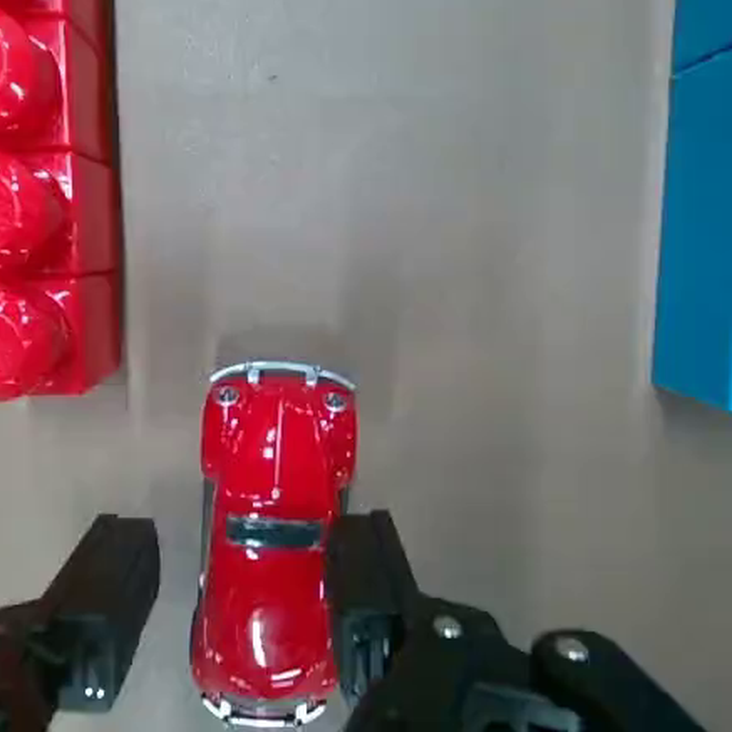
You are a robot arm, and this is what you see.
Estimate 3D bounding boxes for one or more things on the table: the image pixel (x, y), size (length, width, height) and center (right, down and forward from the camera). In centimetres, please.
- red toy car: [280, 438], [11.0, 4.1, 3.7], [-2.8, 5.5, 19.1] cm

